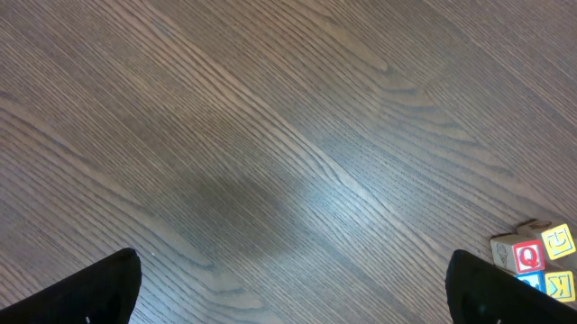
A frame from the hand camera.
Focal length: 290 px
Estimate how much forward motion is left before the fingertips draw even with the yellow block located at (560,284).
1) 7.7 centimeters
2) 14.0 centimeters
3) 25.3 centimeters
2)

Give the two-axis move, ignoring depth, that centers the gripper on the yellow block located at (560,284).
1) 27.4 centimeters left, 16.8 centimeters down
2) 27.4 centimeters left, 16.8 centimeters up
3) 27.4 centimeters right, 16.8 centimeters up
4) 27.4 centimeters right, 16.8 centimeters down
4)

